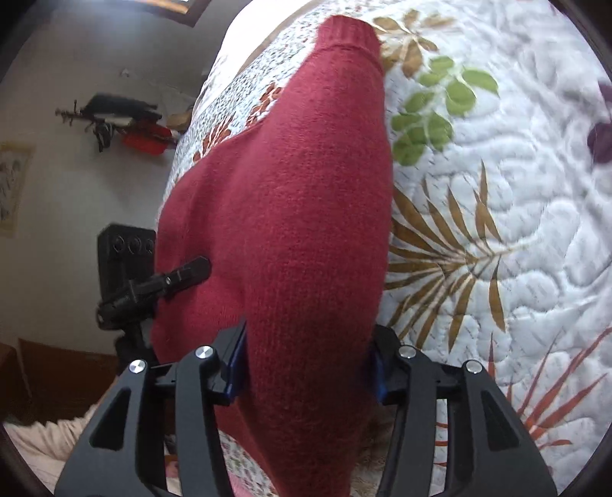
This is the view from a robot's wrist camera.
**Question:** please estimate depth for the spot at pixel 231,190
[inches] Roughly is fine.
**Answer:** That's 6 in.

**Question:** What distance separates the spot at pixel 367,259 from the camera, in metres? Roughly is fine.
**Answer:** Around 0.08 m.

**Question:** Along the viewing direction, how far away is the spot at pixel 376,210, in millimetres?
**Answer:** It's 84 mm away.

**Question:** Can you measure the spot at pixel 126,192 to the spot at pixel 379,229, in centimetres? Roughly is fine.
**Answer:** About 246 cm, straight-line.

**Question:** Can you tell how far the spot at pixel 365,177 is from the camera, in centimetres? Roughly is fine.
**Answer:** I'd estimate 8 cm.

